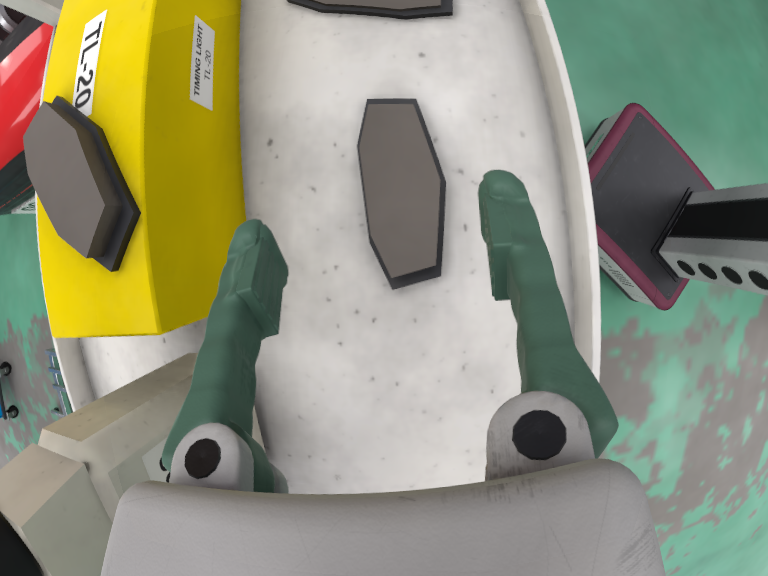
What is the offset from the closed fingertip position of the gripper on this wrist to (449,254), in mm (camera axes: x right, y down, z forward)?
(42, 2, 84)

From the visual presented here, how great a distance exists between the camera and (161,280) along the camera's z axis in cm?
14.3

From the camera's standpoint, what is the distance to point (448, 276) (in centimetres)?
22.0

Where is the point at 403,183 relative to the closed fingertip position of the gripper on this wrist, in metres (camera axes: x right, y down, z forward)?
(0.014, -0.036, 0.066)

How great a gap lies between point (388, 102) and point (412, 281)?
111 mm

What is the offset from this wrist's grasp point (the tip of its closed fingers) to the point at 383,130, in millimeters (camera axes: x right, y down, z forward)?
(3, -68, 63)

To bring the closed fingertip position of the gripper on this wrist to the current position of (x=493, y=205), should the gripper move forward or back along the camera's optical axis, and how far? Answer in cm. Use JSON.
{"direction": "back", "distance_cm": 2.5}

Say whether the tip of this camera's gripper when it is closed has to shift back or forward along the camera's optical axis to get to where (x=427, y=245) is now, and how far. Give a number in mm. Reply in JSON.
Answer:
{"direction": "forward", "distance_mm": 69}

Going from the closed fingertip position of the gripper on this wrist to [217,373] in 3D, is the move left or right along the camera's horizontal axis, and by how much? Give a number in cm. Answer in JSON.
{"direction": "left", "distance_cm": 3.9}

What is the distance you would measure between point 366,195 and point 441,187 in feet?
0.146

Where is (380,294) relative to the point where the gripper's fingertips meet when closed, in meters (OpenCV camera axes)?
(0.001, 0.026, 0.093)

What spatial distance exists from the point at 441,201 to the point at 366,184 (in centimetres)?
4.5

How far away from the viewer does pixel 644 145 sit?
69.7 centimetres

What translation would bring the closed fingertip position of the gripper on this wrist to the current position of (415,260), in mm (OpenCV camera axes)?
(21, 7, 71)

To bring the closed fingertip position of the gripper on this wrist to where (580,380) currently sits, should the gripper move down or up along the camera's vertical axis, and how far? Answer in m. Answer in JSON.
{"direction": "down", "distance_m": 0.040}

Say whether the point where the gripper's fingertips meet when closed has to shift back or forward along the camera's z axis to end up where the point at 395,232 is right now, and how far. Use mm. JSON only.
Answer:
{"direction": "forward", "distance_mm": 70}

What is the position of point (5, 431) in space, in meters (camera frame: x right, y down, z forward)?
(-2.938, 1.114, 1.583)

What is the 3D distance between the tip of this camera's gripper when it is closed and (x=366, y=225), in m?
0.090

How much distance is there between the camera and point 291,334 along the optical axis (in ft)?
0.779

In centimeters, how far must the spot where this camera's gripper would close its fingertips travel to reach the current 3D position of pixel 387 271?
8.6
